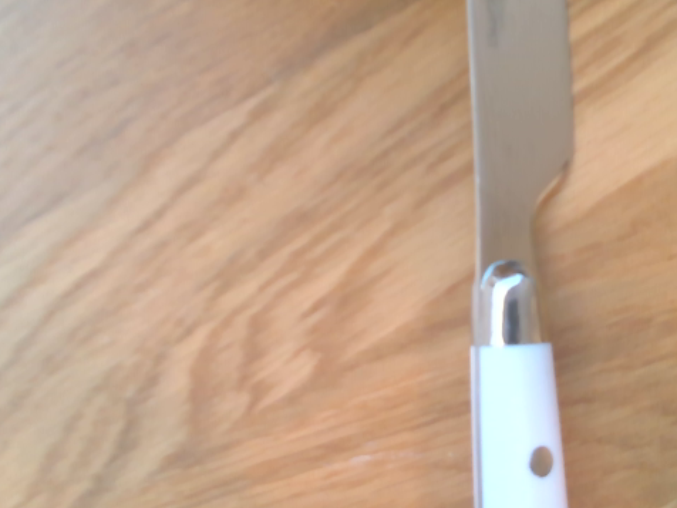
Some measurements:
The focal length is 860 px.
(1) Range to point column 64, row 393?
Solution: 0.14m
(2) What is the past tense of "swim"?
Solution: Swam
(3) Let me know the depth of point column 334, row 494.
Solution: 0.14m
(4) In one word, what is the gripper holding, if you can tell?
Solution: Unclear
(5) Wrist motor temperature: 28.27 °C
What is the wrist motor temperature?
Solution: The wrist motor temperature is 28.27 °C.
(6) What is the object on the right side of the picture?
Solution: It is a knife with a white handle.
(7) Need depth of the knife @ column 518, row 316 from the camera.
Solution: 0.14m
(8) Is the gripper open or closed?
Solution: Can't tell, gripper not visible
